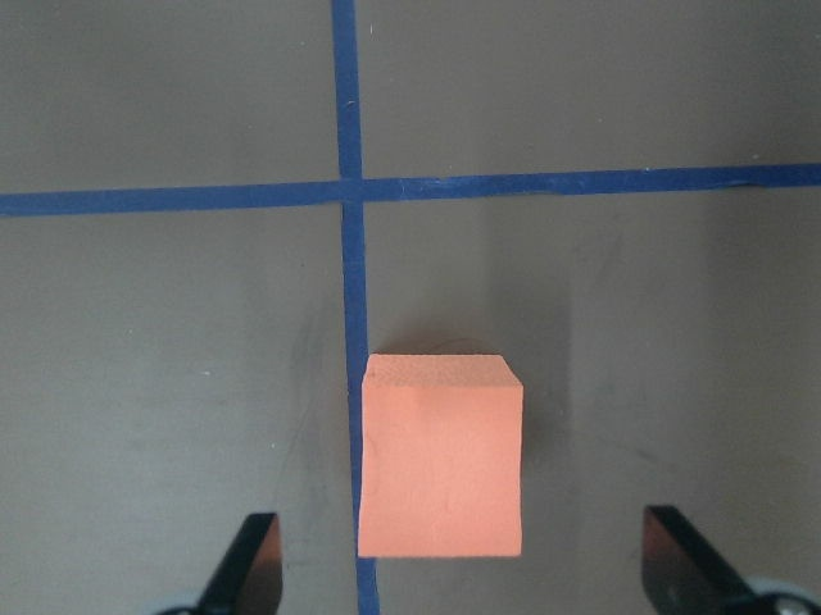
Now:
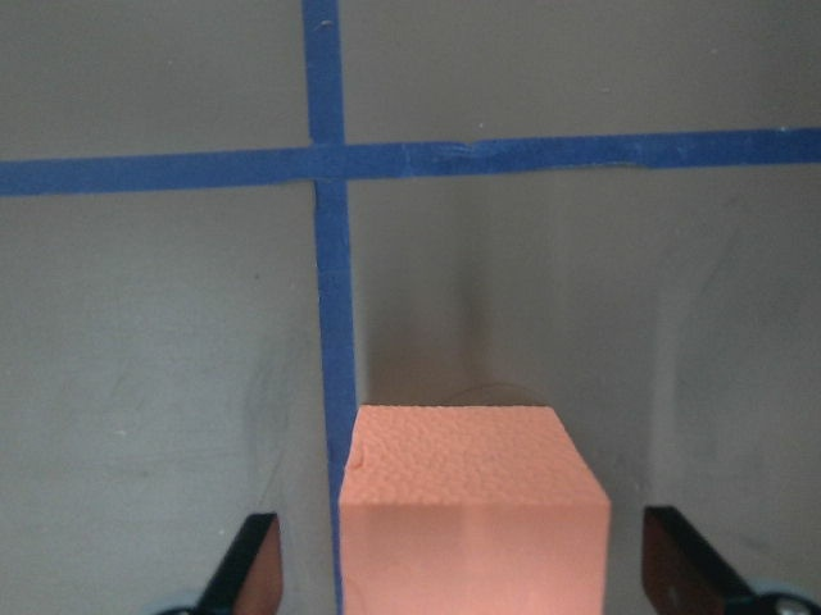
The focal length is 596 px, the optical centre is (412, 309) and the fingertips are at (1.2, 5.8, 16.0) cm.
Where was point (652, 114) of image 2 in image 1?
[561, 160]
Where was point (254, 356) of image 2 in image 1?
[299, 320]
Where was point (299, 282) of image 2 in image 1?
[330, 269]
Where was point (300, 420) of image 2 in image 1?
[330, 365]
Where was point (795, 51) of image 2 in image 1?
[653, 120]
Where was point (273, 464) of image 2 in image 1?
[311, 395]
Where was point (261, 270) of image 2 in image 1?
[305, 262]
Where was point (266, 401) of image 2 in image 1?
[306, 351]
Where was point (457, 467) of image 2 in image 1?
[433, 376]
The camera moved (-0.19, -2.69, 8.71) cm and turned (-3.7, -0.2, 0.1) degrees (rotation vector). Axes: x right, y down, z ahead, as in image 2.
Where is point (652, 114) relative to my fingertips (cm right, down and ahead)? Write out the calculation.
In image 1: (561, 160)
Lens distortion: small
Without the rotation = (561, 160) rotated by (3.7, 0.2, -0.1) degrees = (566, 118)
Disparity in x = 566 - 652 = -86 px
Pixels from centre = 566 - 412 = 154 px
Depth = (focal length × move right - pixels from centre × move ahead) / disparity = (596 × (-0.19) - 154 × 8.71) / (-86) = (-113.24 - 1341.34) / (-86) = -1454.58 / (-86) = 16.9 cm
Right of the camera = (x - centre x) × depth / focal length = (652 - 412) × 16.9 / 596 = 6.8 cm
Down from the camera = (y - centre y) × depth / focal length = (114 - 309) × 16.9 / 596 = -5.5 cm
Offset = (right, down, depth) - fingertips = (6.8, -5.5, 16.9) - (1.2, 5.8, 16.0) = (5.6, -11.3, 0.9) cm
If I closed now, would that point be between the fingertips? no
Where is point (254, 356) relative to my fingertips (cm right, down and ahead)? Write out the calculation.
In image 1: (299, 320)
Lens distortion: small
Without the rotation = (299, 320) rotated by (3.7, 0.2, -0.1) degrees = (301, 282)
Disparity in y = 282 - 356 = -74 px
Pixels from centre = 282 - 309 = -27 px
Depth = (focal length × move down - pixels from centre × move ahead) / disparity = (596 × (-2.69) - (-27) × 8.71) / (-74) = (-1603.24 - (-235.17)) / (-74) = -1368.07 / (-74) = 18.5 cm
Right of the camera = (x - centre x) × depth / focal length = (254 - 412) × 18.5 / 596 = -4.9 cm
Down from the camera = (y - centre y) × depth / focal length = (356 - 309) × 18.5 / 596 = 1.5 cm
Offset = (right, down, depth) - fingertips = (-4.9, 1.5, 18.5) - (1.2, 5.8, 16.0) = (-6.1, -4.3, 2.5) cm
If I closed now, would that point be between the fingertips? no
